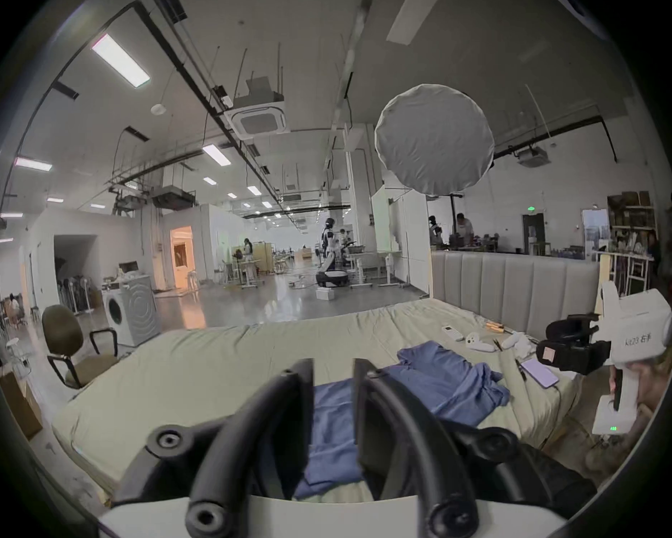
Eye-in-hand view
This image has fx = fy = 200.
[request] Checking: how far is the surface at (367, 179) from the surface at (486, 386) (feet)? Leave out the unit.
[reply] 20.5
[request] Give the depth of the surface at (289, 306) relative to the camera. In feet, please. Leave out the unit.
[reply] 11.1
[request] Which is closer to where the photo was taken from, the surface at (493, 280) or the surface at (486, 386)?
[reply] surface at (486, 386)
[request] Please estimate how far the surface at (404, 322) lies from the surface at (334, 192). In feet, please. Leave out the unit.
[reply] 21.8
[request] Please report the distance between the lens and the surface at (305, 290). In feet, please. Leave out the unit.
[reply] 14.6
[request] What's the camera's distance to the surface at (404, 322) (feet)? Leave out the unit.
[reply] 3.4
